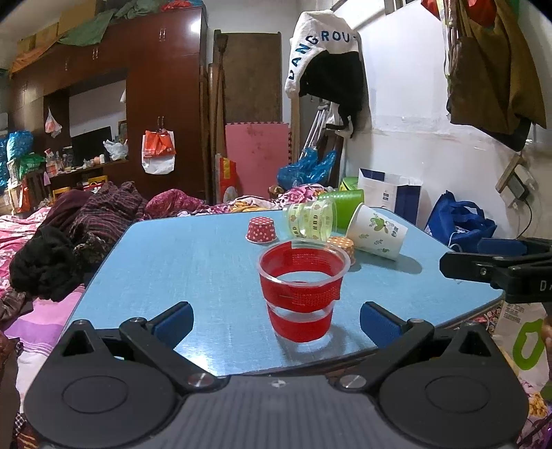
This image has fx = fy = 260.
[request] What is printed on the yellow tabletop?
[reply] The tabletop is blue, not yellow, and it looks plain.
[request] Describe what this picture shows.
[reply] A black gripper reaches toward a red cup on a blue table, with several other cups lying behind it in a cluttered room with fabrics, bags and a dark wooden cabinet.
[request] Is the camera closer to the blue table located at 179,263 than to pixel 238,160? Write 1 for yes and 0 for no.
[reply] 1
[request] I'd like the distance from the camera to pixel 442,261. Use centimetres.
[reply] roughly 16 cm
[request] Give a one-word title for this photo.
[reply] Cups
